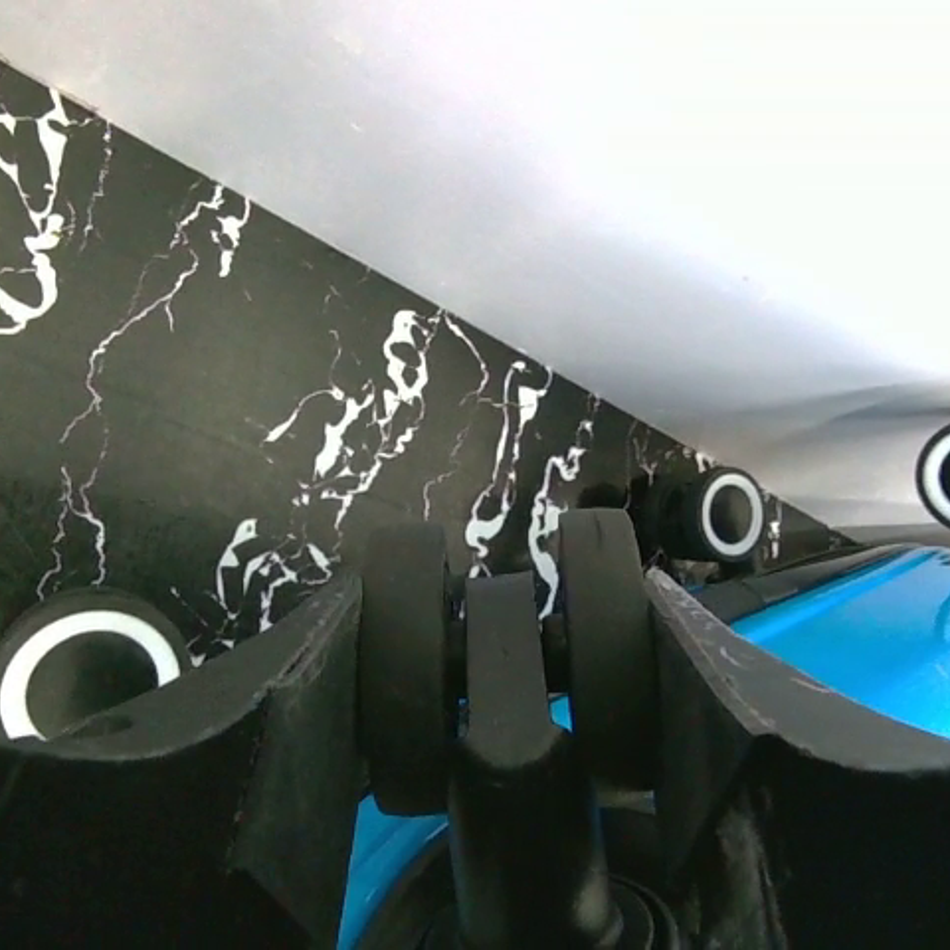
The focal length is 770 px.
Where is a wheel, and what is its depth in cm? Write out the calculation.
Location: (604, 634)
Edges: (598, 509), (623, 787)
Size in the image = sqrt((623 - 598)^2 + (787 - 509)^2) = 279 px
True size: about 4.6 cm
Distance = focal length * true size / size in the image = 770 * 4.6 / 279 = 12.7 cm
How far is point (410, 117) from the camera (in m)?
0.25
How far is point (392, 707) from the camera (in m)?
0.11
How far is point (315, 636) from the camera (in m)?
0.10
